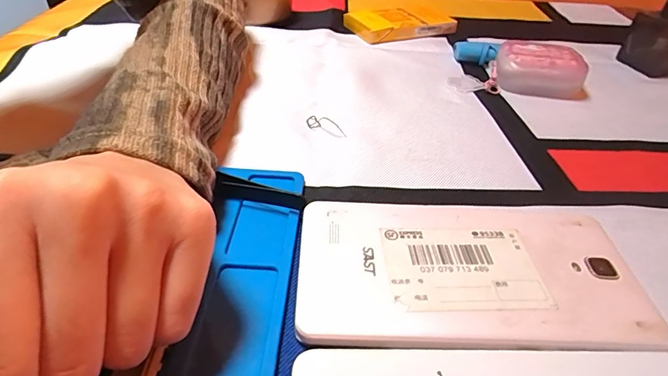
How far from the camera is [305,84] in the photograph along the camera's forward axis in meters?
0.332

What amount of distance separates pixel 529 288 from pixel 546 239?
3.5 cm

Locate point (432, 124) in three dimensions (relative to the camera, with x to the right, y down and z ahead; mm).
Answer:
(68, -44, 297)

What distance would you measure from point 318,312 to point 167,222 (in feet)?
0.216

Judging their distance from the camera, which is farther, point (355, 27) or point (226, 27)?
point (355, 27)

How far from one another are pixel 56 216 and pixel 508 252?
16.9cm

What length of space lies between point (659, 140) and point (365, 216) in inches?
9.15

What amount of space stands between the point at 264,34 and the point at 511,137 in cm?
24.0

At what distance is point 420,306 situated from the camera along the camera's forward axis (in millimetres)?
165

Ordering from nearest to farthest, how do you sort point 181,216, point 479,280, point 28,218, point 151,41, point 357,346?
1. point 28,218
2. point 181,216
3. point 357,346
4. point 479,280
5. point 151,41

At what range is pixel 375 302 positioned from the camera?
165 millimetres

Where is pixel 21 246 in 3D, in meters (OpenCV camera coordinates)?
(-0.075, 0.014, 0.103)

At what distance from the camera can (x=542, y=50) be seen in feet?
1.116

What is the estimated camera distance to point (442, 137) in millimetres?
284

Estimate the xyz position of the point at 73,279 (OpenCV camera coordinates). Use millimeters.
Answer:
(-66, 23, 108)

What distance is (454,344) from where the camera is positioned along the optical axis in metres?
0.155

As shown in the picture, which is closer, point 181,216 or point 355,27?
point 181,216

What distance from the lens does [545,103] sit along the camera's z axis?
12.95 inches

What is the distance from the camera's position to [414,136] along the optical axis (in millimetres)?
281

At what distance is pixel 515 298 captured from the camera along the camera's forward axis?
16.9cm

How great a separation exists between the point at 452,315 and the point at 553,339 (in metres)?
0.037

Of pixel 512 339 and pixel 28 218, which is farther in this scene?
pixel 512 339

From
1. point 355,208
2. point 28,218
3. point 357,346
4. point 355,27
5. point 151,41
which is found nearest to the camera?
point 28,218
